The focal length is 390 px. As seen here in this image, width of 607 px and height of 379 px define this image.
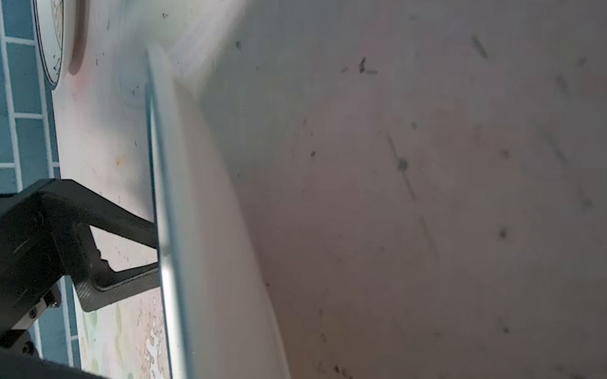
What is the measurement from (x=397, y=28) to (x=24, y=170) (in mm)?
582

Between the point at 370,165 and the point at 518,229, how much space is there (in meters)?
0.036

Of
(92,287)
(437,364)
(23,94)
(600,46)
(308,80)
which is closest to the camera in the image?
(600,46)

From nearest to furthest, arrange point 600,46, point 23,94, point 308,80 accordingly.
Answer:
point 600,46 → point 308,80 → point 23,94

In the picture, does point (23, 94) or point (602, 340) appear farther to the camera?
point (23, 94)

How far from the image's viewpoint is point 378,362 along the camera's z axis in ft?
0.344

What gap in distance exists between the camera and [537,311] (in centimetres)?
7.8

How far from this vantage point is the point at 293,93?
0.407 feet

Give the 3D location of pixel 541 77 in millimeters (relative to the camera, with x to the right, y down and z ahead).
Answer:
(40, -18, 76)

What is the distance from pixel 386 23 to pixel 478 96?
28 mm

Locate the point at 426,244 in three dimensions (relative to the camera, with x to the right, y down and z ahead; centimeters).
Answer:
(2.8, 1.2, 9.4)

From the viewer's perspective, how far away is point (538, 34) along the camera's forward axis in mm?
76

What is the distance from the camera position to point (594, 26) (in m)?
0.071

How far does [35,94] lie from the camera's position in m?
0.512

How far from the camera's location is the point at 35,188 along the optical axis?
167 millimetres

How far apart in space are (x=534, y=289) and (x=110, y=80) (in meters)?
0.280

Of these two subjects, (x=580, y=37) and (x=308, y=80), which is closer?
(x=580, y=37)

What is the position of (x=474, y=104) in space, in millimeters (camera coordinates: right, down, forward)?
(33, -15, 85)

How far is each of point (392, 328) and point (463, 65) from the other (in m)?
0.059

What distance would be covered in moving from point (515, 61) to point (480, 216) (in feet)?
0.090

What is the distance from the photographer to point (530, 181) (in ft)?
0.256

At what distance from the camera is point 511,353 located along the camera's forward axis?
0.081 meters

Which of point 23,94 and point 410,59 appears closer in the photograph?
point 410,59
